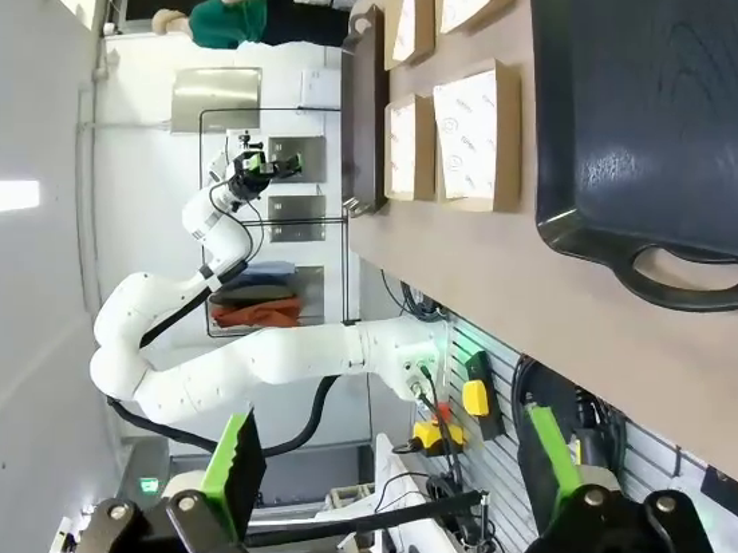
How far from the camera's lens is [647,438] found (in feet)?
1.45

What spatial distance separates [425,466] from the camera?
3.354ft

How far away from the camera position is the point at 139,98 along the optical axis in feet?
12.65

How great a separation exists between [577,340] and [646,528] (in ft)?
0.98

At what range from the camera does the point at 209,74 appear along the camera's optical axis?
155.31 inches

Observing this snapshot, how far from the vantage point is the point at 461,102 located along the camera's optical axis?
1.608 feet

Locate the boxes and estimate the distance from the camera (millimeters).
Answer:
(477, 133), 473 millimeters

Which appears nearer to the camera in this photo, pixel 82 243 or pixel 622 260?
pixel 622 260

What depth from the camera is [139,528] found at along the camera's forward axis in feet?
0.28

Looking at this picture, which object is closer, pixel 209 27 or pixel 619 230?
pixel 619 230

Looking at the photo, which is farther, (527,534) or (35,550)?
(35,550)

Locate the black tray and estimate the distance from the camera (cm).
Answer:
(679, 273), 25.1 cm

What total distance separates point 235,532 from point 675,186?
28.6 centimetres

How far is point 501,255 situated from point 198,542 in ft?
1.42

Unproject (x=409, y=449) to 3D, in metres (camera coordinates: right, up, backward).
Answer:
(0.081, -0.352, -0.946)

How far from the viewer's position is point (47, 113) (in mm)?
2925

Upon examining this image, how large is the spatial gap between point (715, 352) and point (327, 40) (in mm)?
3026

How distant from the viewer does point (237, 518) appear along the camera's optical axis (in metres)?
0.10

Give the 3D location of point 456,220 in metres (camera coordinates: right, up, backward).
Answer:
(0.103, 0.067, -0.569)
